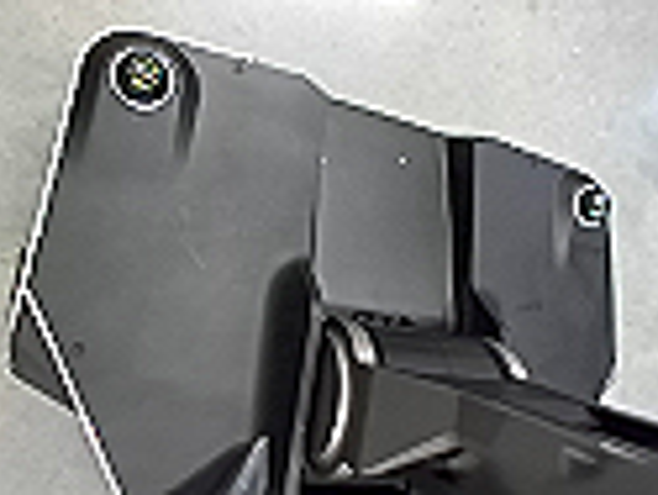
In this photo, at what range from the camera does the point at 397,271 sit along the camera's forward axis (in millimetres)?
527

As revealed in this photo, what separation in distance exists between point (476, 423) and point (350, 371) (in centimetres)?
12.5

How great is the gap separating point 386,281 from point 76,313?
0.979 ft

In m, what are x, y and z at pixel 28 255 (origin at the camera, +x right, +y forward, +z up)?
(-0.232, 0.370, -0.006)

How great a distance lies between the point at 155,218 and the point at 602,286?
547 mm

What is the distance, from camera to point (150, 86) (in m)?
0.406

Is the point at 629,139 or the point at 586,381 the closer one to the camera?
the point at 586,381

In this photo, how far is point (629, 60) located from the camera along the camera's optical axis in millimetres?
1075

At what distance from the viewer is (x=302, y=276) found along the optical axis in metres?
0.443

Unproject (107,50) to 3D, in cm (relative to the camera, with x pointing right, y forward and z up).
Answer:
(-18.8, 40.6, 16.8)

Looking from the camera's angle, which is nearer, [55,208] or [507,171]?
[55,208]

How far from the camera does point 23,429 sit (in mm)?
637

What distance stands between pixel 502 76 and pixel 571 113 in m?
0.192

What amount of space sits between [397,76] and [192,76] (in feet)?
1.681

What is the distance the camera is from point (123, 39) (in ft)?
1.355

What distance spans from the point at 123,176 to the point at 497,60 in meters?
0.801

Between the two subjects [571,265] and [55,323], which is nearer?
[55,323]

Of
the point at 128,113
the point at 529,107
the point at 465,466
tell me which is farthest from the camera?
the point at 529,107

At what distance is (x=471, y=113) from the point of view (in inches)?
36.13

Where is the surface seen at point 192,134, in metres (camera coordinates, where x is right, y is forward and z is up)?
(-0.123, 0.431, 0.102)

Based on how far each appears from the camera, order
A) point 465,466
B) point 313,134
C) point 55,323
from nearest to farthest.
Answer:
1. point 465,466
2. point 55,323
3. point 313,134

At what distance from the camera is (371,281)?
51.1 centimetres

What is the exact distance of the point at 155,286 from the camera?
0.399m
